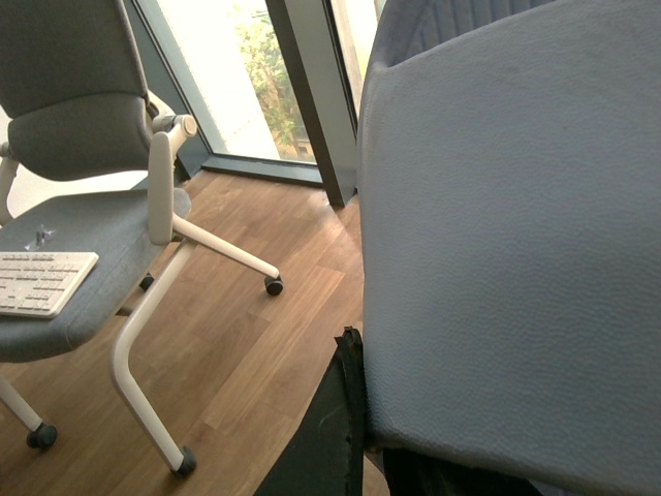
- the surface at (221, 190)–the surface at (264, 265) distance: 73.2 cm
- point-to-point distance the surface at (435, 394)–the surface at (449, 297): 1.6 cm
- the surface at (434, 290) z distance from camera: 7.0 cm
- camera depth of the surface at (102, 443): 88.6 cm
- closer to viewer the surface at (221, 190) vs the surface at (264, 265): the surface at (264, 265)
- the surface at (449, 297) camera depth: 6.8 cm
